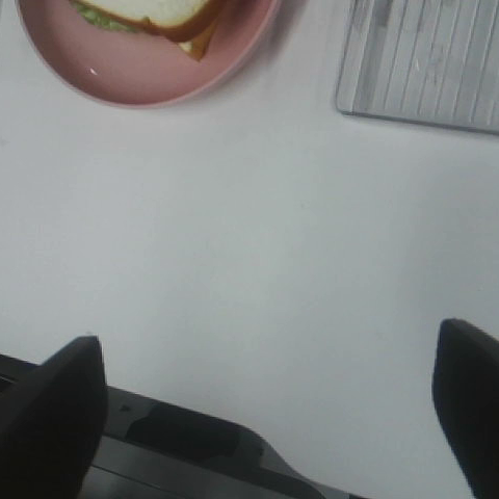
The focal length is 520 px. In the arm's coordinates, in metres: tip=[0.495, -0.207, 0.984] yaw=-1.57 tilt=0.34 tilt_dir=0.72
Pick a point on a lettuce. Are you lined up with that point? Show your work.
Lettuce: pixel (95, 18)
Where the gripper would land: (332, 239)
Offset right in the image ≈ -0.168 m
Offset up in the image ≈ 0.151 m
Image right, in the arm's axes = (cos(yaw), sin(yaw)) = (cos(-1.57), sin(-1.57)) = (0.001, -1.000)
Image up, in the arm's axes = (-sin(yaw), cos(yaw)) = (1.000, 0.001)
Move = offset right × image right + offset up × image up = -0.168 × (0.001, -1.000) + 0.151 × (1.000, 0.001) = (0.151, 0.168) m
Target = tip + move = (0.495, -0.207) + (0.151, 0.168) = (0.646, -0.039) m
Length of the move = √(0.151² + 0.168²) = 0.226 m
Lined up (within 0.02 m)? 0.226 ≥ 0.02, so no
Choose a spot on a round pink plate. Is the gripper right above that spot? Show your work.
Round pink plate: pixel (140, 70)
Where the gripper would land: (332, 239)
Offset right in the image ≈ -0.143 m
Offset up in the image ≈ 0.119 m
Image right, in the arm's axes = (cos(yaw), sin(yaw)) = (cos(-1.57), sin(-1.57)) = (0.001, -1.000)
Image up, in the arm's axes = (-sin(yaw), cos(yaw)) = (1.000, 0.001)
Move = offset right × image right + offset up × image up = -0.143 × (0.001, -1.000) + 0.119 × (1.000, 0.001) = (0.119, 0.143) m
Target = tip + move = (0.495, -0.207) + (0.119, 0.143) = (0.614, -0.064) m
Length of the move = √(0.119² + 0.143²) = 0.186 m
Lined up (within 0.02 m)? 0.186 ≥ 0.02, so no
